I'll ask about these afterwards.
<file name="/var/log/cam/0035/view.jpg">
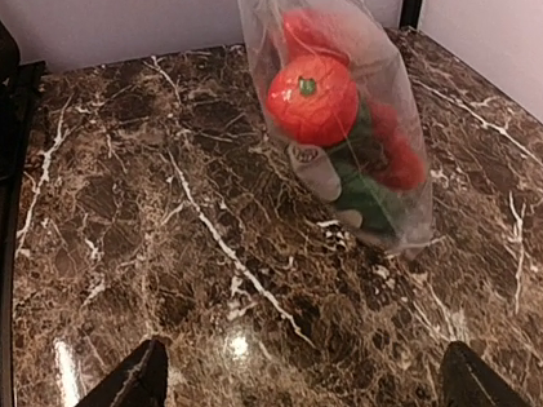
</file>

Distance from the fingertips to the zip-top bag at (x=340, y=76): 20 cm.
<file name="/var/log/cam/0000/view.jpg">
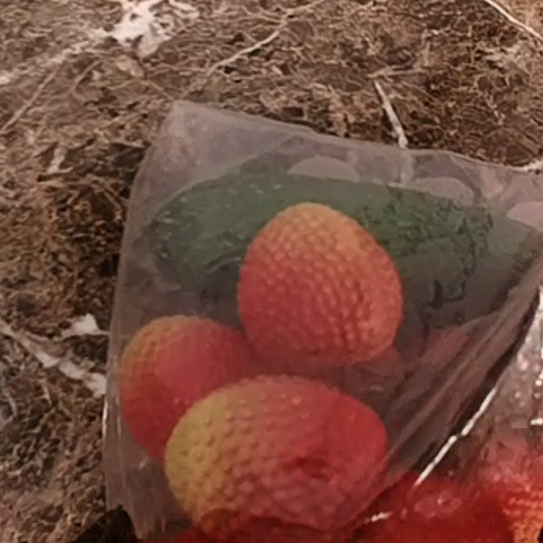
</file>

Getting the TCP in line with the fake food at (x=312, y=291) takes 1 cm left and 3 cm up.
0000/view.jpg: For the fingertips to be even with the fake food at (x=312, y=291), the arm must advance 4 cm.
